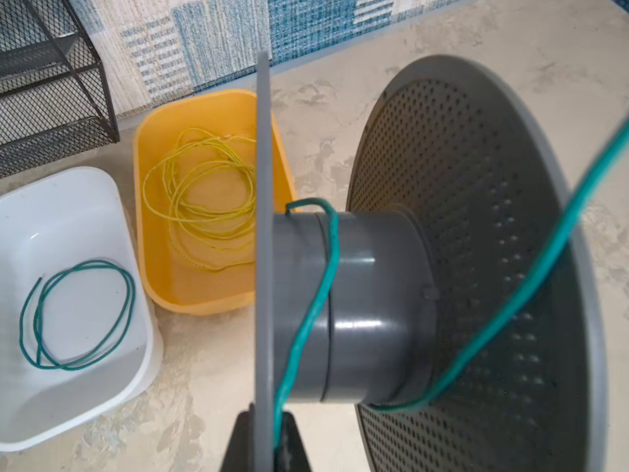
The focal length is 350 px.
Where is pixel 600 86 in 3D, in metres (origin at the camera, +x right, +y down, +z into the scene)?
(0.383, -0.190, 0.530)

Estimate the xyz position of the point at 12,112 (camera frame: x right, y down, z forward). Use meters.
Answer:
(-0.378, -0.144, 0.388)

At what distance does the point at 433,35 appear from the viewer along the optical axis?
564 mm

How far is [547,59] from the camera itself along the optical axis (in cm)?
54.8

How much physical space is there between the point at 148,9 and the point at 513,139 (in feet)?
1.544

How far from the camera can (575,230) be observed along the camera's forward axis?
0.257 feet

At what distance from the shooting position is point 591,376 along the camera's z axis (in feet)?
0.240

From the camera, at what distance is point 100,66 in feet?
1.288

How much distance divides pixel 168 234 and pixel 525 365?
37.6cm

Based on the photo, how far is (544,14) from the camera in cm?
59.1

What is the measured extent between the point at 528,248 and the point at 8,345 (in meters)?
0.438

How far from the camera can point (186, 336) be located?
35.5cm

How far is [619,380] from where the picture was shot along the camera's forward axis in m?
0.370

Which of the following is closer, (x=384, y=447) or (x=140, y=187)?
(x=384, y=447)

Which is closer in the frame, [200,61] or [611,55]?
[200,61]

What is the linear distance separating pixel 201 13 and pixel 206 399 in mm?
440

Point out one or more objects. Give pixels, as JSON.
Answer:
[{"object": "grey spool", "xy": [363, 311]}, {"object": "teal cable", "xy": [311, 312]}]

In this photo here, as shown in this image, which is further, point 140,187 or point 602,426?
point 140,187
